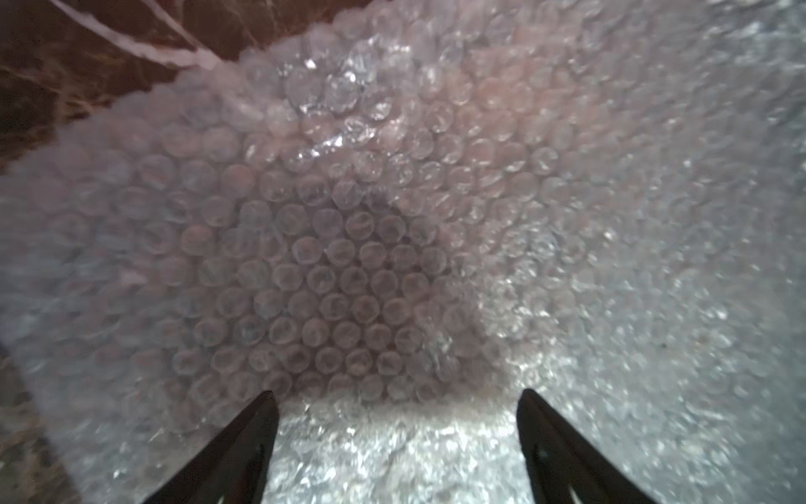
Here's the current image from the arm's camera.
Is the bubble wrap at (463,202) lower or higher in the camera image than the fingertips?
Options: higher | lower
higher

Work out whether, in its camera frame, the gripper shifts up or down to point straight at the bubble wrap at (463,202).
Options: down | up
up

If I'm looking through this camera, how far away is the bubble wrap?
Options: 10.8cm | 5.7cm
10.8cm

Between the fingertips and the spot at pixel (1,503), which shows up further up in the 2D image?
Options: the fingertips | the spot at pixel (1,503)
the fingertips

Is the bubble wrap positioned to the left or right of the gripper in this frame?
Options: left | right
right

